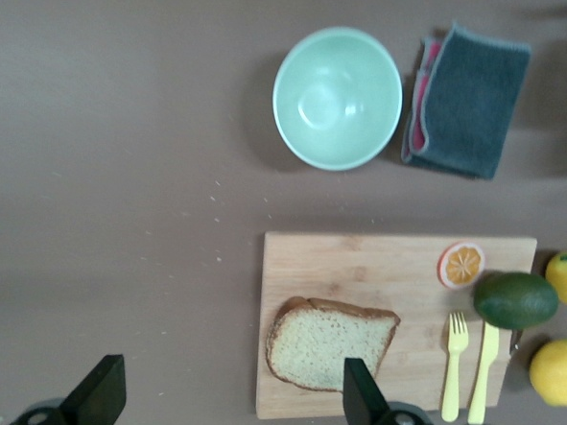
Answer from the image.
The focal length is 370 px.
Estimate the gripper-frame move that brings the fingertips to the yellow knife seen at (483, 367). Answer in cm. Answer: Right 29.7 cm, down 15.1 cm and forward 29.0 cm
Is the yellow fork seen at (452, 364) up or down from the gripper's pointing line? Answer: Down
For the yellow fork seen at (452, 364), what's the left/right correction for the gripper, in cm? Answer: Right 25.3 cm
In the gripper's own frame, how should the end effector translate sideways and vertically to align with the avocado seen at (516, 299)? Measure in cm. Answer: Right 28.3 cm and down 4.0 cm
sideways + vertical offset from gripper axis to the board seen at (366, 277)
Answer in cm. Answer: Right 13.2 cm and down 2.4 cm
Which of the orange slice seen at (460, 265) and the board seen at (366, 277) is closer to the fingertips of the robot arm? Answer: The board
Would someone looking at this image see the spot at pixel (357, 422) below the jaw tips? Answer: Yes
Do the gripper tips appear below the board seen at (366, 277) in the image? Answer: Yes
